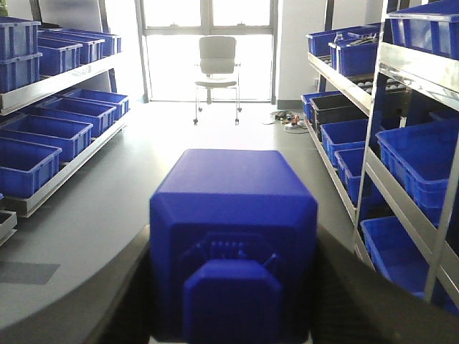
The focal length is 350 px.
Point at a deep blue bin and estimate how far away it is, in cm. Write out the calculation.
Pixel: (216, 206)
Edge pixels: (151, 244), (315, 246)
Span in pixels = sqrt((315 - 151)^2 + (246 - 244)^2) = 164 px
Physical span: about 4.3 cm
Distance from the camera = focal length * physical span / span in pixels = 350 * 4.3 / 164 = 9.2 cm
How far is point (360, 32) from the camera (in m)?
2.583
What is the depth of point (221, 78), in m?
3.993
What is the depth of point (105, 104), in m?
2.927
